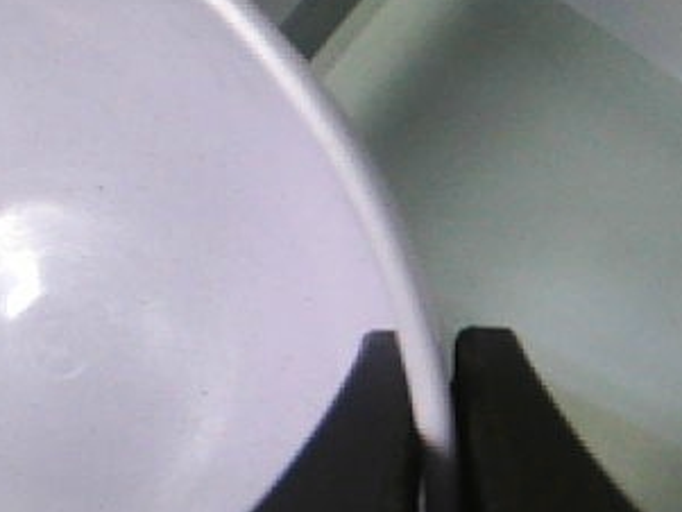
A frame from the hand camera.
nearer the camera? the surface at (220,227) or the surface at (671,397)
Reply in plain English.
The surface at (220,227) is in front.
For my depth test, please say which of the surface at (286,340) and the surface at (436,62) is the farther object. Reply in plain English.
Farther: the surface at (436,62)
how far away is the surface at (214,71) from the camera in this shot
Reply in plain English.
Depth: 13.2 cm.
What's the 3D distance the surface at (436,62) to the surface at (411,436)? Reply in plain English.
That's roughly 115.1 cm.
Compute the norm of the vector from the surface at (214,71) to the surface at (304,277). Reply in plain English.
2.8 cm
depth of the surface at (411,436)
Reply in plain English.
Close to 9.5 cm.
